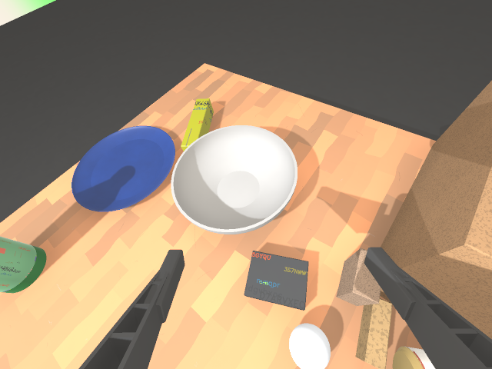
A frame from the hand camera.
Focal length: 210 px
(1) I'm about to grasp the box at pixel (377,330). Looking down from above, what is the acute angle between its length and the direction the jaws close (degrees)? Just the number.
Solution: 65
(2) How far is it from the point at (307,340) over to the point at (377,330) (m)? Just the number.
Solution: 0.07
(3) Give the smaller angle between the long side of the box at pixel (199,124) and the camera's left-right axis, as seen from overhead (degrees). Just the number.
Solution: 84
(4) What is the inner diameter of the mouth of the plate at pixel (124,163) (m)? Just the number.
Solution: 0.18
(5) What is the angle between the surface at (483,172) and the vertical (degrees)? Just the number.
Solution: 0
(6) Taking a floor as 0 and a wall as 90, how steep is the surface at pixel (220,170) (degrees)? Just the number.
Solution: 23
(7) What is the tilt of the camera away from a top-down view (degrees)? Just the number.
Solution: 32
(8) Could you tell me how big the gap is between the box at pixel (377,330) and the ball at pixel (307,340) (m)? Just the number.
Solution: 0.03
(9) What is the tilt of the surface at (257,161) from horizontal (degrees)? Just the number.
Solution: 27
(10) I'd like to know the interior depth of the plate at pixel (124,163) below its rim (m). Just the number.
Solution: 0.01
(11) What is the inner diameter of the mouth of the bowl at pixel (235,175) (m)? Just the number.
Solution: 0.16
